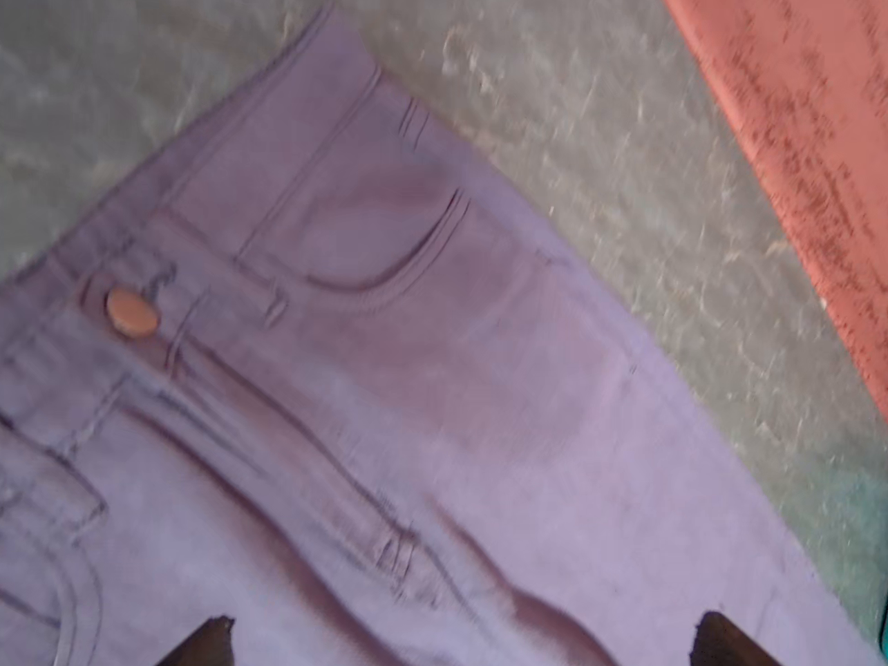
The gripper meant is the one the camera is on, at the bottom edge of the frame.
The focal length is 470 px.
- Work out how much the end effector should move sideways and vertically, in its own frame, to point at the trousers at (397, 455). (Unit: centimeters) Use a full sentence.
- Move the gripper 3.3 centimetres to the left and 4.8 centimetres down.
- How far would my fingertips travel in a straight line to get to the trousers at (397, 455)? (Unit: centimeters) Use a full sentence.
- Right now, the trousers are 13.9 centimetres from the gripper tips.
